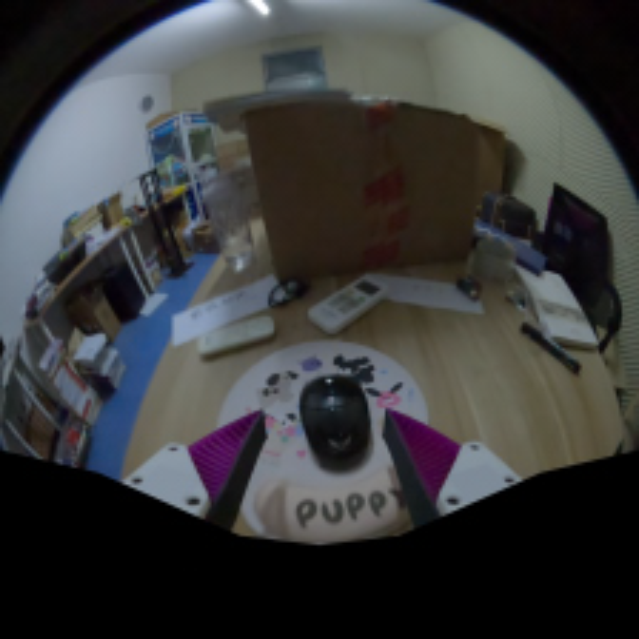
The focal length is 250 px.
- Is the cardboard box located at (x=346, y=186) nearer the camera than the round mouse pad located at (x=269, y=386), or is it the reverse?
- The round mouse pad
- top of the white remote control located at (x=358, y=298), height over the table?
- 1.9 cm
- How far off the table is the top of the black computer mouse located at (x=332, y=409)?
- 5.2 cm
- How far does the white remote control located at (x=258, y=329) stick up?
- 1.5 cm
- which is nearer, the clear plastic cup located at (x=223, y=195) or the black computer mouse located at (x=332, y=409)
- The black computer mouse
